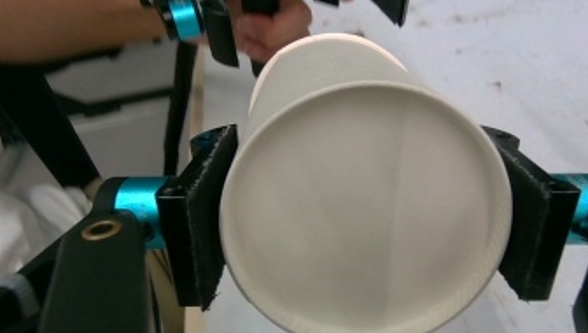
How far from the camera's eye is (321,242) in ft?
0.258

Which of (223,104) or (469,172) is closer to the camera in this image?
(469,172)

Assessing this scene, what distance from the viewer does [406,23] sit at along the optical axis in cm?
40.6

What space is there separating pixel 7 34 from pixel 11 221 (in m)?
0.156

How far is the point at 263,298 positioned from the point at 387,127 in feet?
0.151

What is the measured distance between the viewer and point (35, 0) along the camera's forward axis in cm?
31.7

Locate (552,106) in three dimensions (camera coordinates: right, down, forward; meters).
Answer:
(0.204, -0.048, 0.287)

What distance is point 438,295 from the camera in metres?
0.081

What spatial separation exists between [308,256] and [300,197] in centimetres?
1.4

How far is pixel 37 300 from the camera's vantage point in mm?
72

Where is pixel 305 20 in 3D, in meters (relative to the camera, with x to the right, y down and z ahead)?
(0.008, -0.096, 0.251)

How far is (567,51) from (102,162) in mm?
1436

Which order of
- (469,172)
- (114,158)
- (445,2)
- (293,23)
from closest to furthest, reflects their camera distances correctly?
(469,172) → (293,23) → (445,2) → (114,158)

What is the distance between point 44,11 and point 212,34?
249mm

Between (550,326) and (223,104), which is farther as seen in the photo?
(223,104)

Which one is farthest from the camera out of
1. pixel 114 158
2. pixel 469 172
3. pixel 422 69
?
pixel 114 158

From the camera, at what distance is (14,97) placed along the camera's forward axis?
1.439 feet

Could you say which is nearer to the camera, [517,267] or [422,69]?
[517,267]

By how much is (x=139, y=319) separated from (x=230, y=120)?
303mm

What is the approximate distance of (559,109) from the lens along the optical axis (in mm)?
283

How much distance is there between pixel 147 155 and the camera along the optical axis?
140.7cm

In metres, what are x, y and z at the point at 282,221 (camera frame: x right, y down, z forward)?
(-0.002, 0.011, 0.079)

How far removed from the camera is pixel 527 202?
75mm
